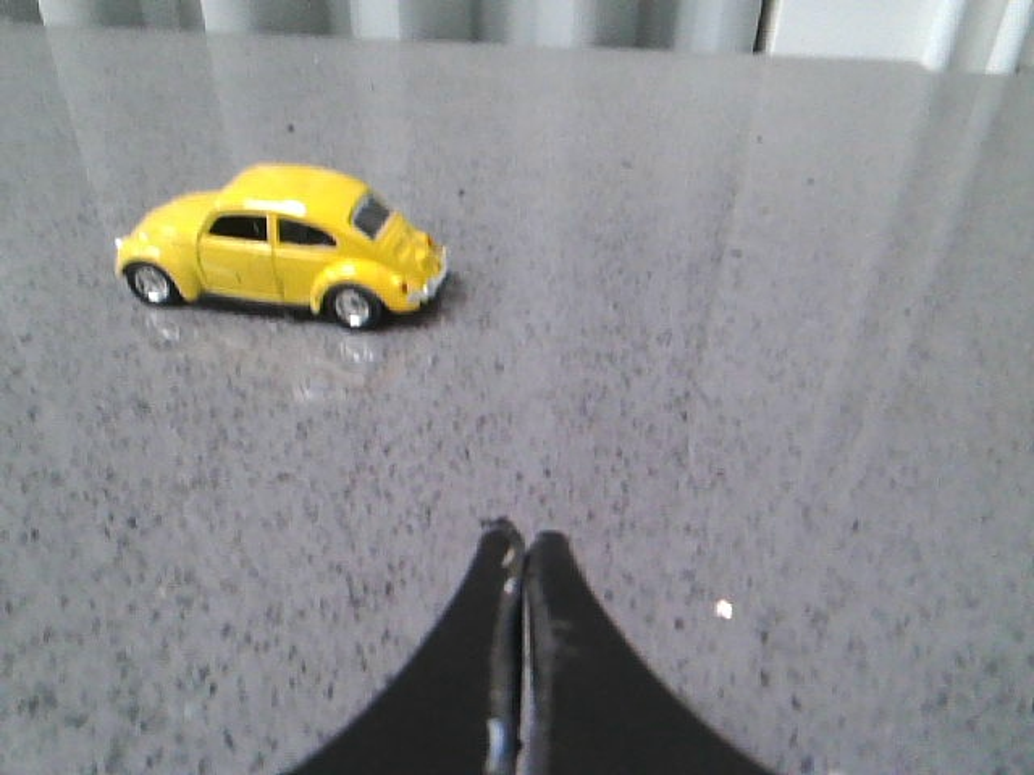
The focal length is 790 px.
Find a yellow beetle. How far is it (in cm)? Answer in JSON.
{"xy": [293, 234], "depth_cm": 25.2}
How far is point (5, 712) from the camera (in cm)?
14.9
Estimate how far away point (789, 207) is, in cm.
36.5
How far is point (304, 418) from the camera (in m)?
0.225
